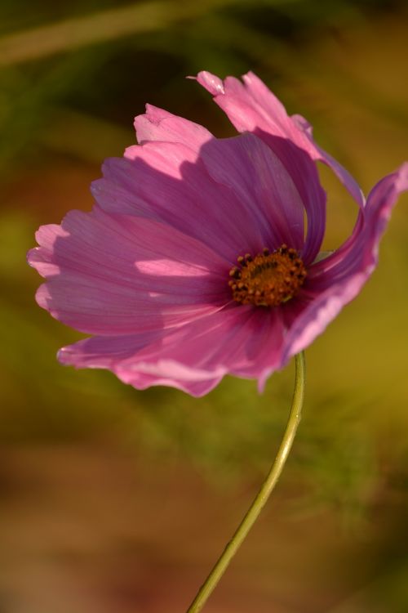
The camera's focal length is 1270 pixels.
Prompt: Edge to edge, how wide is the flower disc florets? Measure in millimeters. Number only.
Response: 13

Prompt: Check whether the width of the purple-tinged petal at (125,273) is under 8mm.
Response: nope

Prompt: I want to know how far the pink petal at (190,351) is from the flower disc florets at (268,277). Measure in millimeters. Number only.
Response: 27

